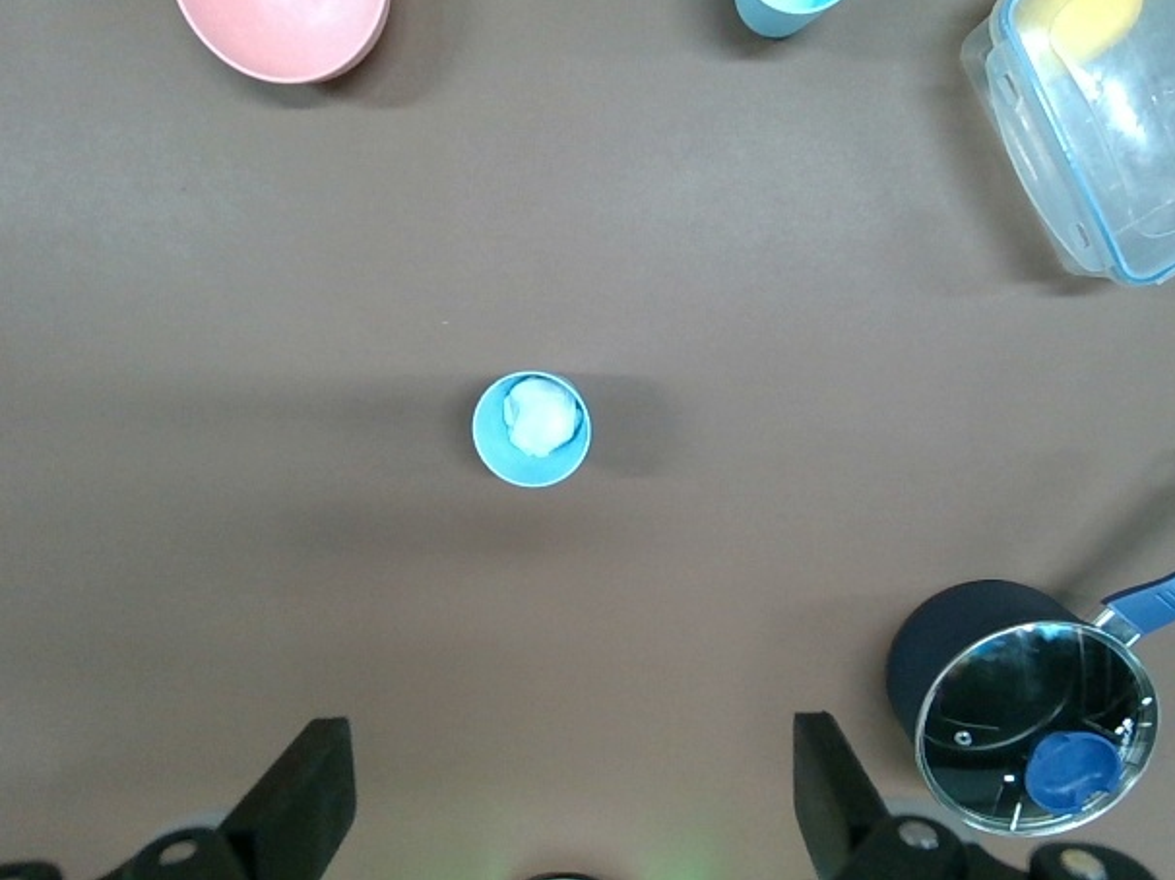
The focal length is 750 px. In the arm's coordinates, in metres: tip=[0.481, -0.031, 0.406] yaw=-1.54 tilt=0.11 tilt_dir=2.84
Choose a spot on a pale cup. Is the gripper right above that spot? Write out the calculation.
Pale cup: at (534, 429)
Spot straight below the gripper: (624, 410)
Offset right in the image ~ -0.066 m
Offset up in the image ~ -0.011 m
Image right, in the arm's axes = (cos(yaw), sin(yaw)) = (cos(-1.54), sin(-1.54)) = (0.031, -1.000)
Image up, in the arm's axes = (-sin(yaw), cos(yaw)) = (1.000, 0.031)
Move = offset right * image right + offset up * image up = -0.066 * (0.031, -1.000) + (-0.011) * (1.000, 0.031) = (-0.013, 0.066) m
Target = tip + move = (0.481, -0.031) + (-0.013, 0.066) = (0.468, 0.035) m
Distance to move = sqrt((-0.013)**2 + 0.066**2) = 0.067 m
Lined up (within 0.02 m)? 0.067 >= 0.02, so no
